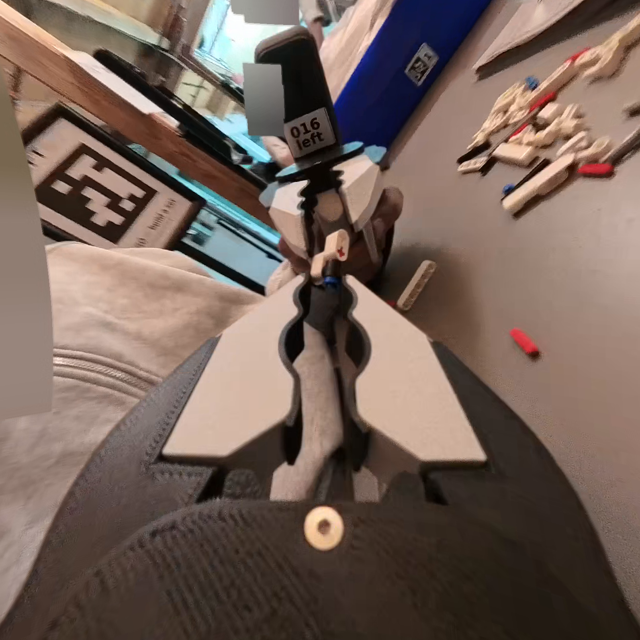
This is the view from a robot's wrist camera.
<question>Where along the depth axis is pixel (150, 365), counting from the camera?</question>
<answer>239 millimetres</answer>
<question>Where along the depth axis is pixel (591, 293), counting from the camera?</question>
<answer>127 millimetres</answer>
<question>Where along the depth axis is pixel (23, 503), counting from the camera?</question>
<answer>161 millimetres</answer>
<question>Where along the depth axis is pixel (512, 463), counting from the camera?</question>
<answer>64 millimetres</answer>
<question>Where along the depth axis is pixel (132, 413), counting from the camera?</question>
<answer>74 millimetres</answer>
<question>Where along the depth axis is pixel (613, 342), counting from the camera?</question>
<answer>113 millimetres</answer>
